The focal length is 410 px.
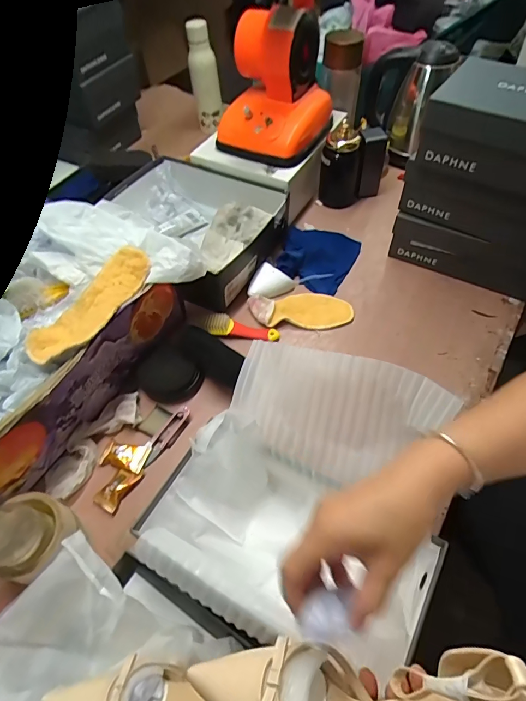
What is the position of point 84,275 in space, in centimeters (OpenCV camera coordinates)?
(-25.2, -10.6, 58.4)

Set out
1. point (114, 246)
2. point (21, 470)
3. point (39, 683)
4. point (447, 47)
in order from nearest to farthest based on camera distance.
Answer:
point (39, 683) → point (21, 470) → point (114, 246) → point (447, 47)

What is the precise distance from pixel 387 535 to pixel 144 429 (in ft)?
1.345

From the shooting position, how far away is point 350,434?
46.8cm

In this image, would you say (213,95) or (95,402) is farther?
(213,95)

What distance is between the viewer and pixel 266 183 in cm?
78.5

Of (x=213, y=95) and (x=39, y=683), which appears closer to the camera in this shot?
(x=39, y=683)

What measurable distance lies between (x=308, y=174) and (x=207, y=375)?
0.509 metres

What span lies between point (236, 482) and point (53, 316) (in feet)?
1.087

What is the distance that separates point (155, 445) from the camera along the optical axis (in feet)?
1.921

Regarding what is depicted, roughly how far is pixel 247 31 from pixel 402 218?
1.371 ft

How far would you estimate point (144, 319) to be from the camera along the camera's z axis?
0.612 meters

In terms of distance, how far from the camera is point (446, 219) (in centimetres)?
68.8

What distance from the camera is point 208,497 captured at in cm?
47.5

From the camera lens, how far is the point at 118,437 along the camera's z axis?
0.598m

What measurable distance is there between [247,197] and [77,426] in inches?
21.19

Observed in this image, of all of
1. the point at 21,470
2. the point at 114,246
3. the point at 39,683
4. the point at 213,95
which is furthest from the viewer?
the point at 213,95

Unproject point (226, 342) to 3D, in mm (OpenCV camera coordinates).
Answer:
(-60, -13, 674)

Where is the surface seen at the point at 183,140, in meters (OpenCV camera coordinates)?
(-0.207, -0.545, 1.073)

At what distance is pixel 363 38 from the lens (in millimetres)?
832

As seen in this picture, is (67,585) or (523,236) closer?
(67,585)

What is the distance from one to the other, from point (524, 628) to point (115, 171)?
1.007 meters

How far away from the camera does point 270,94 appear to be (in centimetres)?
78.3
